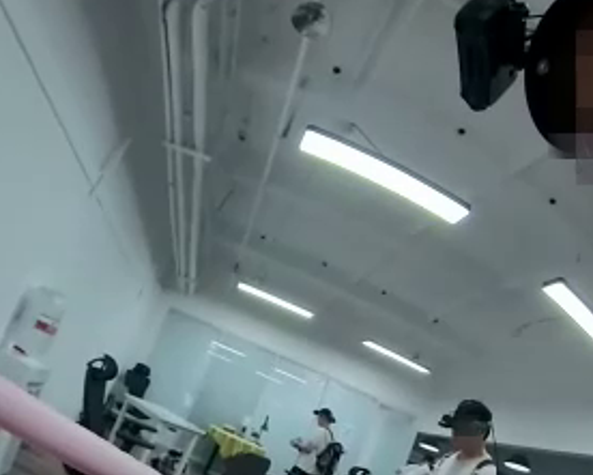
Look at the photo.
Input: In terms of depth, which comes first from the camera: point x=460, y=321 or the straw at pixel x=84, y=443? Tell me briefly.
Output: The straw at pixel x=84, y=443 is in front.
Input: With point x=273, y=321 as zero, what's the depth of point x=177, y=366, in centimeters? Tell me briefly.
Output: Something like -80 cm.
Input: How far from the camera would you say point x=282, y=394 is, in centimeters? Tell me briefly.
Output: The depth is 472 cm.
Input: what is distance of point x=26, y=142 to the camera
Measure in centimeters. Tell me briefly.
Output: Around 130 cm.
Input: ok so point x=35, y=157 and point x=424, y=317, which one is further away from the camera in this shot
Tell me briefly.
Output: Probably point x=424, y=317.
